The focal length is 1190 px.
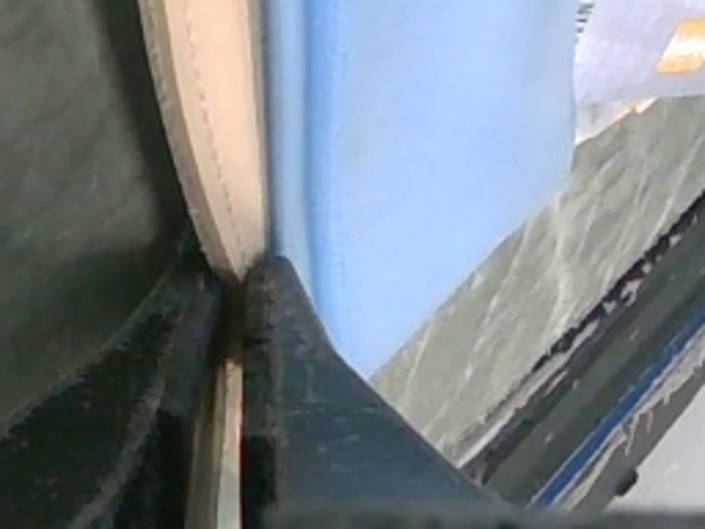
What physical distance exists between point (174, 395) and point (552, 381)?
0.692 feet

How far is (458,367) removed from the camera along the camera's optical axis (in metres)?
0.243

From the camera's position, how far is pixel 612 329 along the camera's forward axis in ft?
1.045

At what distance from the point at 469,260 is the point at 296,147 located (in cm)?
6.4

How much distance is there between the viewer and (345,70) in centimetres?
13.2

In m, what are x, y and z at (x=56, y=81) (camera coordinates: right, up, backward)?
(-0.029, 0.018, -0.115)

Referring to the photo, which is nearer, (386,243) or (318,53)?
(318,53)

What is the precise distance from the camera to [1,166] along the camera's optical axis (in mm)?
115

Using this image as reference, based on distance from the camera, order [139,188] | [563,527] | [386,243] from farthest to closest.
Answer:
[386,243]
[139,188]
[563,527]

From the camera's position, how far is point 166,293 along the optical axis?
0.127m

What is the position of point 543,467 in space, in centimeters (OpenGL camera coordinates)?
(5.0, -5.2, -32.4)

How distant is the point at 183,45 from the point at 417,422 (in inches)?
5.47

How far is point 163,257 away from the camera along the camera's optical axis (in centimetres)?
14.5

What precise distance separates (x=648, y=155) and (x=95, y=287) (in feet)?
0.552

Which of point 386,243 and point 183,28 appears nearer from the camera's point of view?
point 183,28

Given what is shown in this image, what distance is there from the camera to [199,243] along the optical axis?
14.5cm

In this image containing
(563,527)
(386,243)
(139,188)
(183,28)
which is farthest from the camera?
(386,243)

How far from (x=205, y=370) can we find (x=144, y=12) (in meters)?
0.035

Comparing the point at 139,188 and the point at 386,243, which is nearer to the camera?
the point at 139,188

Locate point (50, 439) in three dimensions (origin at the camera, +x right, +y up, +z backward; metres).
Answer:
(-0.022, -0.013, -0.089)

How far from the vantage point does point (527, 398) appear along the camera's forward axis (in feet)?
0.953

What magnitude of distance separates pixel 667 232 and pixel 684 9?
151mm

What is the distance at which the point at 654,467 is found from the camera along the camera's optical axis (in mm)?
428
